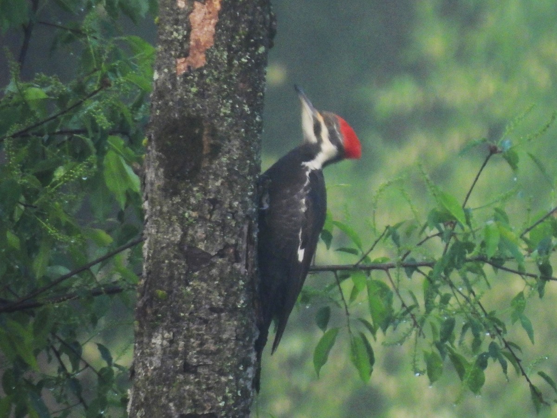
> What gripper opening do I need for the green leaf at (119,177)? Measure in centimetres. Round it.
4 centimetres
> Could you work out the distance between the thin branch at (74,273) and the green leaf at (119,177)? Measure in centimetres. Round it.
14 centimetres
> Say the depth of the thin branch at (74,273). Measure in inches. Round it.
55 inches
